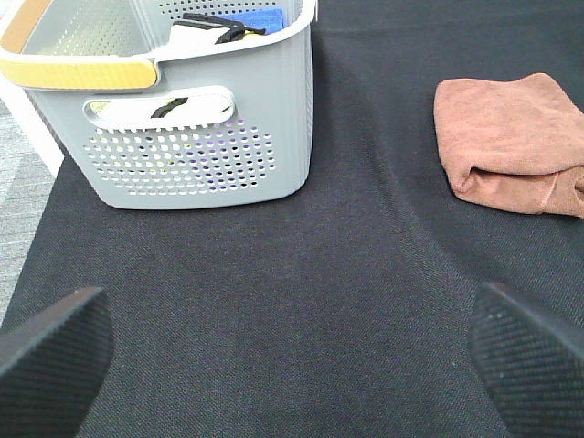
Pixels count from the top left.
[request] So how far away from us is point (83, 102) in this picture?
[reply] 32.2 cm or so.
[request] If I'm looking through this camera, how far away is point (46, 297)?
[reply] Point (46, 297) sits about 39.1 cm away.
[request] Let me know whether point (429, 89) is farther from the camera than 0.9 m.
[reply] No.
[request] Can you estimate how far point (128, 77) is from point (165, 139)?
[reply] I get 6.7 cm.
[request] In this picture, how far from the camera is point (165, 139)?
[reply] Roughly 35.3 cm.
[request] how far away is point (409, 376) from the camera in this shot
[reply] The depth is 32.8 cm.
